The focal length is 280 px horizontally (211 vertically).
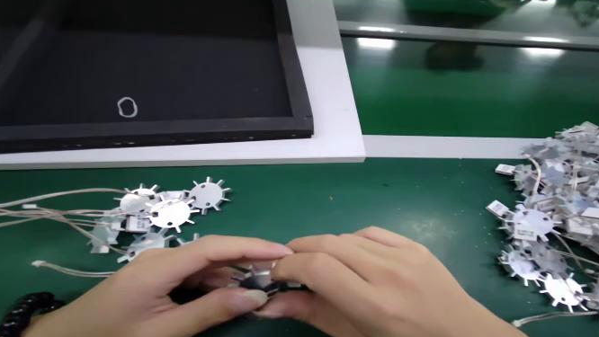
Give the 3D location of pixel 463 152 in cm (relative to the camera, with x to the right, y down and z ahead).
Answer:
(18.2, -2.5, 28.9)

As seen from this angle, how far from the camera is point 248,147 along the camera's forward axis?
0.277m

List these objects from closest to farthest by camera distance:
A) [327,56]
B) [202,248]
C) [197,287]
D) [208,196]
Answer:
[202,248]
[197,287]
[208,196]
[327,56]

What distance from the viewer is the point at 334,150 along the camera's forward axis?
27.5cm

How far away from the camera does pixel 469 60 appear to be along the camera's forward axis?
107.5cm

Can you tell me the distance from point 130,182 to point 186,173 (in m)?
0.046

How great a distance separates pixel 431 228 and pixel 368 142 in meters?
0.134

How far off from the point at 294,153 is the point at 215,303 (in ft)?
0.568

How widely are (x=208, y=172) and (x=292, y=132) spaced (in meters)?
0.092

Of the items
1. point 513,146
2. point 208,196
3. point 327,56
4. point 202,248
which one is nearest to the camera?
point 202,248

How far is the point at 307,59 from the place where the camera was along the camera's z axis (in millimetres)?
342

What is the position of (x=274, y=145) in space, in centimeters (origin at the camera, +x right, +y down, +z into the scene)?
(-2.3, -3.0, 27.8)

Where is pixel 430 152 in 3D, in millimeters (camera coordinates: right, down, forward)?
(143, -23, 289)

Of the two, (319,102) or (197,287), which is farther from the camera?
(319,102)

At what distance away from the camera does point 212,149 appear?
27.6 centimetres

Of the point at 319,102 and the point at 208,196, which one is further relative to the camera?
the point at 319,102

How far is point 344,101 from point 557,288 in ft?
0.971

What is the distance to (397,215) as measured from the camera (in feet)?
0.803

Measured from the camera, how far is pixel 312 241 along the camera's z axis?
155 millimetres

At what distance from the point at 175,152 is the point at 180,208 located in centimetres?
7.2

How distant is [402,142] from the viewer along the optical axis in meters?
0.301

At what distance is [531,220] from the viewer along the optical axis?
21.9 centimetres

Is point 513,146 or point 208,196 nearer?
point 208,196
